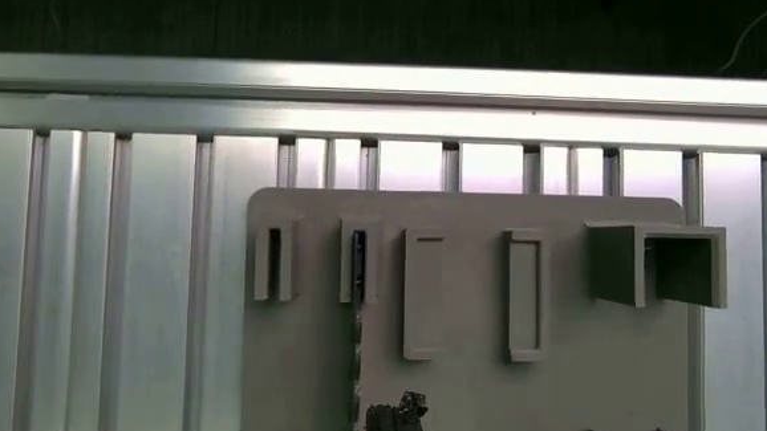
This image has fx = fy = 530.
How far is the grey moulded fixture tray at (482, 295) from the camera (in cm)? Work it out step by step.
Real span ≈ 21.0 cm
Edge pixels: (243, 344), (690, 357)
Span in pixels = √((690 − 243)² + (357 − 344)²) = 447 px
Distance from the camera = focal length × real span ÷ span in pixels = 530 × 21.0 ÷ 447 = 24.9 cm
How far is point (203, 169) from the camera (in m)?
0.26
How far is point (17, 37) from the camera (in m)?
1.07
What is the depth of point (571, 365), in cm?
24.4
